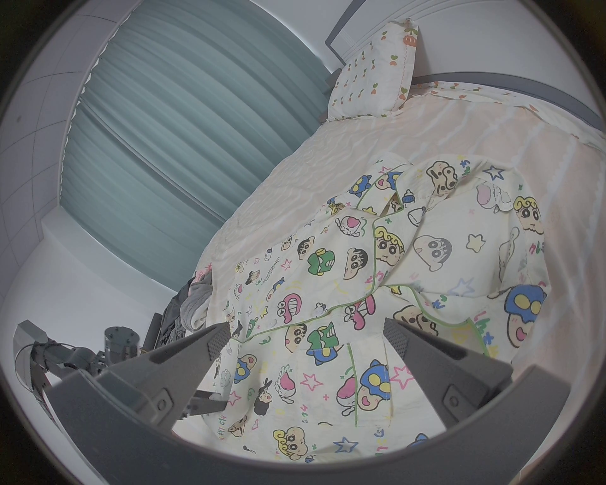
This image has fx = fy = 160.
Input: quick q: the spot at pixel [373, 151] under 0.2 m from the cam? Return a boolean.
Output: False
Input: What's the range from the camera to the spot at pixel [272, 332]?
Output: I'd say 24.4 cm.
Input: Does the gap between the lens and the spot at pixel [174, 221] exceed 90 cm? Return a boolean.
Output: True
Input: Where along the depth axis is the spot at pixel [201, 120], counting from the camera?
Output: That's 103.0 cm.
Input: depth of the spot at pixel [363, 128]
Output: Approximately 47.8 cm.
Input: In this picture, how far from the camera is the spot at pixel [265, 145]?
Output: Maybe 126.2 cm.
